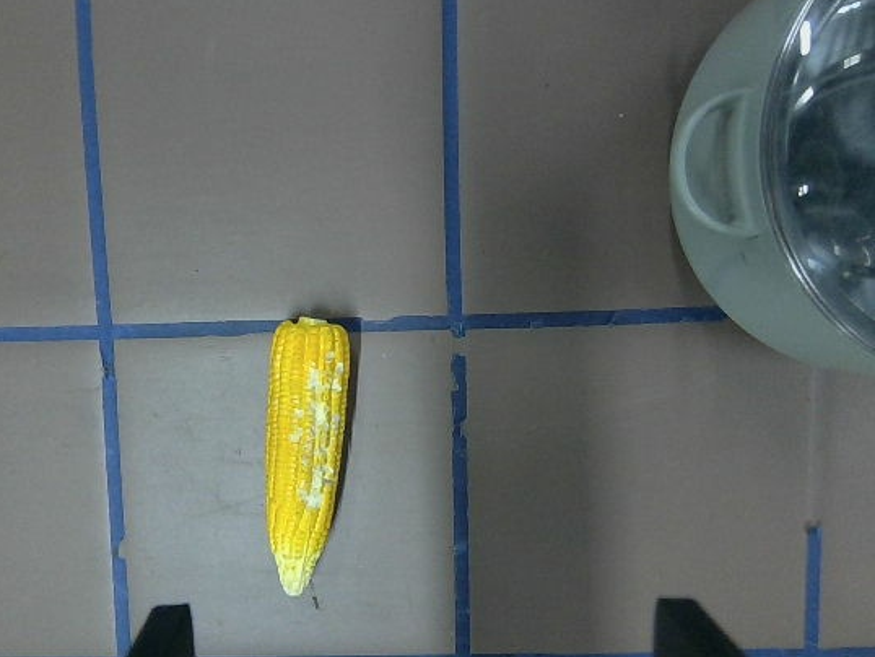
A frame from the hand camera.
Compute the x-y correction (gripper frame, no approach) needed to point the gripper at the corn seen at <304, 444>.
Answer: Left by 4.8 centimeters and down by 3.6 centimeters
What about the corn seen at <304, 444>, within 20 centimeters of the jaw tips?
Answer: No
